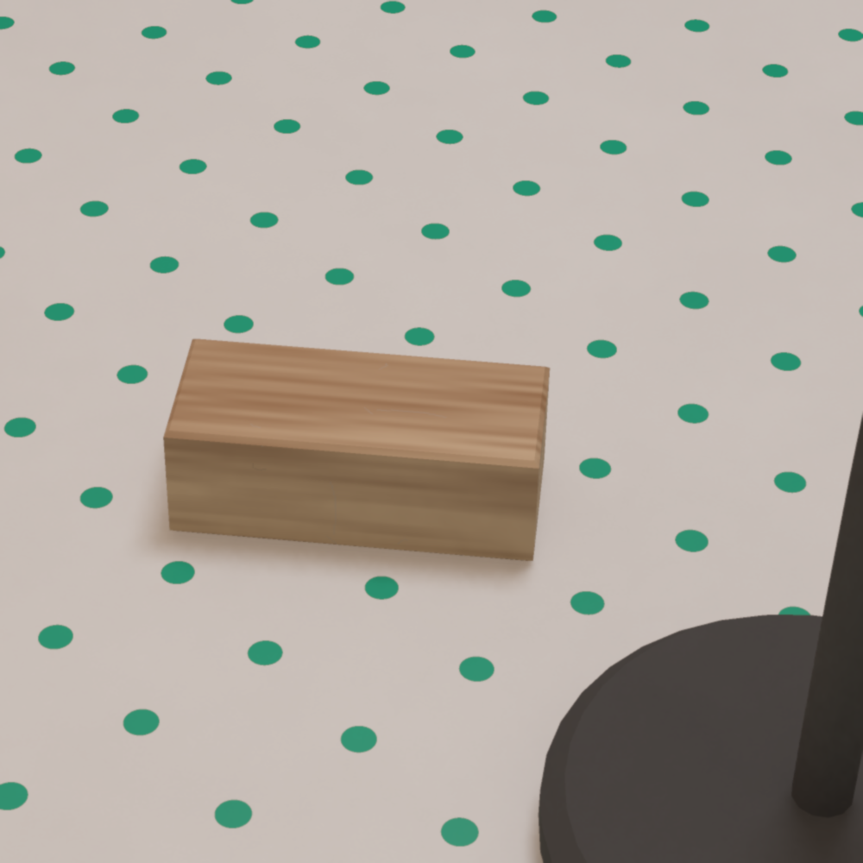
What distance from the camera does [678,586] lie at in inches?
23.22

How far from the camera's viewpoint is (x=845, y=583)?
1.547ft

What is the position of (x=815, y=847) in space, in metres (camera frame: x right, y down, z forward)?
(0.079, 0.086, 0.505)

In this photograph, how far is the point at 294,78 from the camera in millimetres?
762

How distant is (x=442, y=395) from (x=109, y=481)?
89 mm

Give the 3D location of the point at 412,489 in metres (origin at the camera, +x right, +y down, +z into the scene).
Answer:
(-0.005, 0.014, 0.583)

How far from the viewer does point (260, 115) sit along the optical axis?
29.36 inches

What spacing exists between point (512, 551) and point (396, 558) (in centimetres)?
2.8

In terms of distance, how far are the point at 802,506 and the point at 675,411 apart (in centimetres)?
4.7

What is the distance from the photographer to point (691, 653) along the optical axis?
547 millimetres

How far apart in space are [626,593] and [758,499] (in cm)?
5.0

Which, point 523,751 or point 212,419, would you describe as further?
point 212,419

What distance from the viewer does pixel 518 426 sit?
1.917ft

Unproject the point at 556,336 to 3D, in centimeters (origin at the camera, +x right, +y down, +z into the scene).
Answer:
(3.4, -2.6, 66.4)

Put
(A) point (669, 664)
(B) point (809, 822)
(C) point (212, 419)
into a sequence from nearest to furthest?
1. (B) point (809, 822)
2. (A) point (669, 664)
3. (C) point (212, 419)

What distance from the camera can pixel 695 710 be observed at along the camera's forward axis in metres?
0.534

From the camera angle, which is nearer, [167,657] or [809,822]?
[809,822]

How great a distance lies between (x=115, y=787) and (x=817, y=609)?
0.172 metres

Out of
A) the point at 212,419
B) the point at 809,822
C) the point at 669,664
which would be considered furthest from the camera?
the point at 212,419

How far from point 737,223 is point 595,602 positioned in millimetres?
165

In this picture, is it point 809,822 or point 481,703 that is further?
point 481,703

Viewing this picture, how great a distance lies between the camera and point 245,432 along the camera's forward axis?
1.905 ft

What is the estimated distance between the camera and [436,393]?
59.3 centimetres
